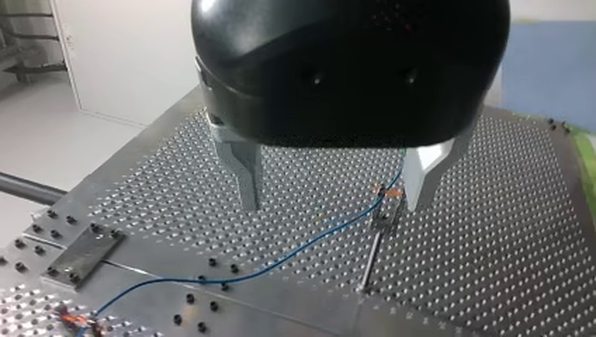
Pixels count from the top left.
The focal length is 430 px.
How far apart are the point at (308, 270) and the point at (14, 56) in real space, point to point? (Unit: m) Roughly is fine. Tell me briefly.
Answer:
Roughly 2.2m in a straight line.
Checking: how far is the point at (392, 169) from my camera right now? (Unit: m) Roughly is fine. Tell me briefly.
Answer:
Looks like 0.8m.
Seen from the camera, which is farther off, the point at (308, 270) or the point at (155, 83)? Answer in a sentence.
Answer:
It would be the point at (155, 83).
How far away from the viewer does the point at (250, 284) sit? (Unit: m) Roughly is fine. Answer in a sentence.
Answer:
I'd estimate 0.5m.
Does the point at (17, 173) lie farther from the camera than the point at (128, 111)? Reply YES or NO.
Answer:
NO
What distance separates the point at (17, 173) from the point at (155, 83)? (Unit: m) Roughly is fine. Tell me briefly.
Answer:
About 0.6m.
